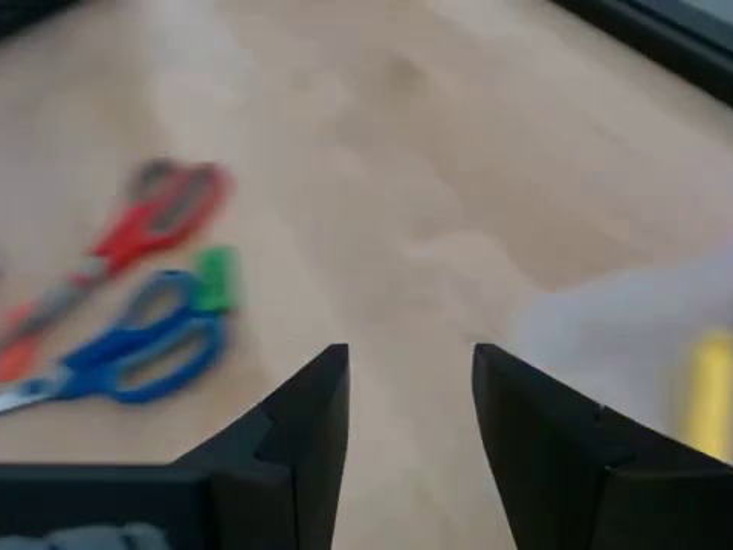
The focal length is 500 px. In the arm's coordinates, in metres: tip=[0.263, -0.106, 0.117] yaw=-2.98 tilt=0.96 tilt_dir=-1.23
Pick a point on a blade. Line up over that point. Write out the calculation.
Blade: at (5, 402)
Where the gripper would land: (458, 478)
Gap right in the picture: about -0.252 m
Gap up in the picture: about 0.049 m
Picture right, in the arm's axes = (cos(yaw), sin(yaw)) = (cos(-2.98), sin(-2.98)) = (-0.987, -0.161)
Picture up, in the arm's axes = (-sin(yaw), cos(yaw)) = (0.161, -0.987)
Move = gap right * picture right + gap up * picture up = -0.252 * (-0.987, -0.161) + 0.049 * (0.161, -0.987) = (0.257, -0.008) m
Target = tip + move = (0.263, -0.106) + (0.257, -0.008) = (0.520, -0.114) m
Length of the move = sqrt(0.257^2 + (-0.008)^2) = 0.257 m
Lined up to begin with (within 0.02 m)? 0.257 >= 0.02, so no
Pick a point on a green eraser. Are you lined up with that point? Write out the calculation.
Green eraser: at (216, 265)
Where the gripper would land: (458, 478)
Gap right in the picture: about -0.131 m
Gap up in the picture: about 0.125 m
Picture right, in the arm's axes = (cos(yaw), sin(yaw)) = (cos(-2.98), sin(-2.98)) = (-0.987, -0.161)
Picture up, in the arm's axes = (-sin(yaw), cos(yaw)) = (0.161, -0.987)
Move = gap right * picture right + gap up * picture up = -0.131 * (-0.987, -0.161) + 0.125 * (0.161, -0.987) = (0.149, -0.102) m
Target = tip + move = (0.263, -0.106) + (0.149, -0.102) = (0.412, -0.208) m
Length of the move = sqrt(0.149^2 + (-0.102)^2) = 0.181 m
Lined up (within 0.02 m)? 0.181 >= 0.02, so no
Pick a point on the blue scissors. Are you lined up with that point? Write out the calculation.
Blue scissors: at (93, 372)
Where the gripper would land: (458, 478)
Gap right in the picture: about -0.194 m
Gap up in the picture: about 0.061 m
Picture right, in the arm's axes = (cos(yaw), sin(yaw)) = (cos(-2.98), sin(-2.98)) = (-0.987, -0.161)
Picture up, in the arm's axes = (-sin(yaw), cos(yaw)) = (0.161, -0.987)
Move = gap right * picture right + gap up * picture up = -0.194 * (-0.987, -0.161) + 0.061 * (0.161, -0.987) = (0.201, -0.029) m
Target = tip + move = (0.263, -0.106) + (0.201, -0.029) = (0.464, -0.135) m
Length of the move = sqrt(0.201^2 + (-0.029)^2) = 0.203 m
Lined up (within 0.02 m)? 0.203 >= 0.02, so no
